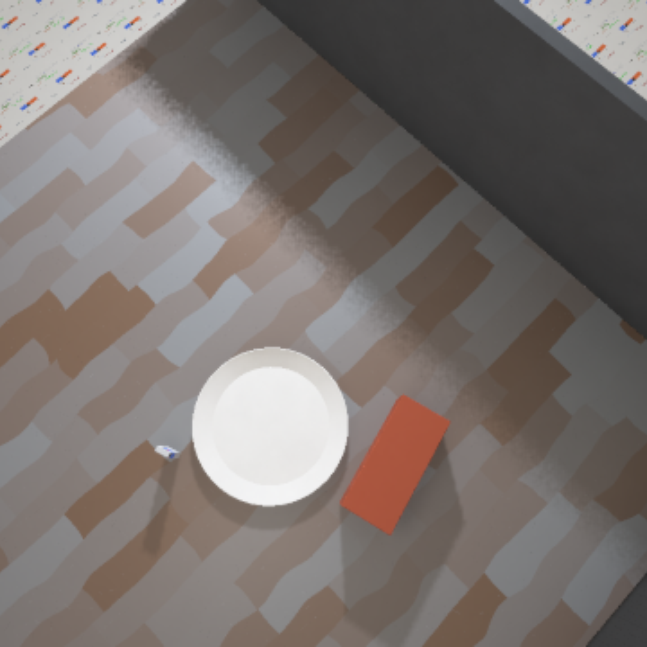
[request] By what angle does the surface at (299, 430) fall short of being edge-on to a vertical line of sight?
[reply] 90°
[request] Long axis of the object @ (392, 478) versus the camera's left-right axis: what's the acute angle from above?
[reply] 60°
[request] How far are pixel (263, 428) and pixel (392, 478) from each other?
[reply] 20 centimeters
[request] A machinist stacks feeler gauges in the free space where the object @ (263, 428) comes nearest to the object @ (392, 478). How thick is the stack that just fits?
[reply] 3 centimeters
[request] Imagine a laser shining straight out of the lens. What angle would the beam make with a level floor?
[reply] 76°
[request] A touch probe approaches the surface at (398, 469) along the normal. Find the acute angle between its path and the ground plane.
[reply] 90°
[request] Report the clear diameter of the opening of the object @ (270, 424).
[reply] 22 centimeters
